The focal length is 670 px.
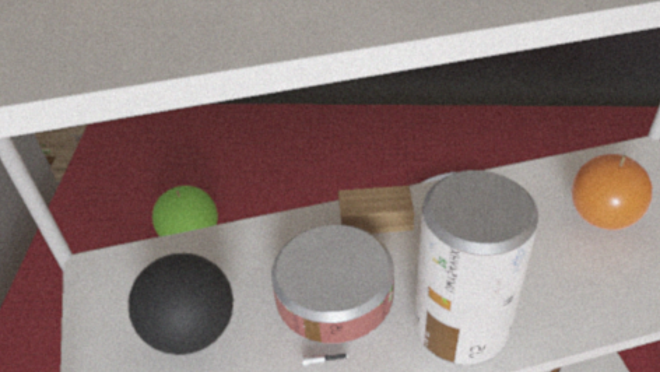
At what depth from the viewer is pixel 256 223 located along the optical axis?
541 mm

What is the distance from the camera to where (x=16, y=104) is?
22.0cm

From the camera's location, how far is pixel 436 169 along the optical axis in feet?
3.20

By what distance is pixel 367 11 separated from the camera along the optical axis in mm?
252

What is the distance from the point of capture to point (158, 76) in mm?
228

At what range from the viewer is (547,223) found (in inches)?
20.63

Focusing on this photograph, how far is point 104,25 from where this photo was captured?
251mm

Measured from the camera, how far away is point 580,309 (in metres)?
0.46
